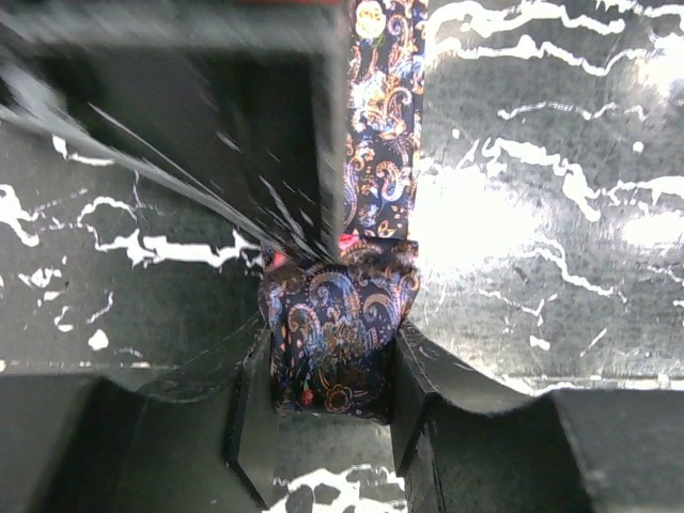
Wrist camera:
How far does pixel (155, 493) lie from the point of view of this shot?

1.6 inches

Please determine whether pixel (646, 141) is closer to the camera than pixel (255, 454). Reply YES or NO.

NO

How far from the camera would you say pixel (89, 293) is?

5.9 inches

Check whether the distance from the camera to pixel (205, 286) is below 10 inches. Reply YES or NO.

YES

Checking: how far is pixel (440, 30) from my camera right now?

6.1 inches

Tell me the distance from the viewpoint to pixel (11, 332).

5.8 inches

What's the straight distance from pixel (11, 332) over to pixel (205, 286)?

2.8 inches

